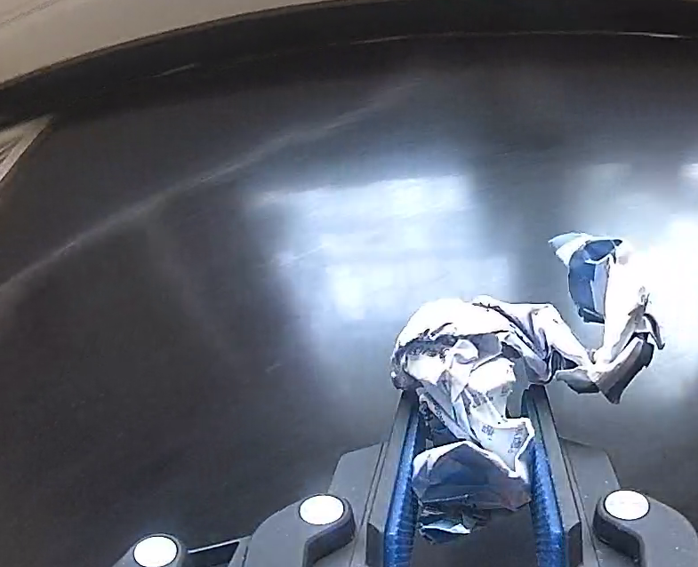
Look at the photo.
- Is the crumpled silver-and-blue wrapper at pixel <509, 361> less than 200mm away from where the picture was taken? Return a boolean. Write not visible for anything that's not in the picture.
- true
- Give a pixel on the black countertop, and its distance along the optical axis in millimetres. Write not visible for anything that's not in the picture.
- <198, 245>, 325mm
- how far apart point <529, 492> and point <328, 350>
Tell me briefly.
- Looks like 170mm.
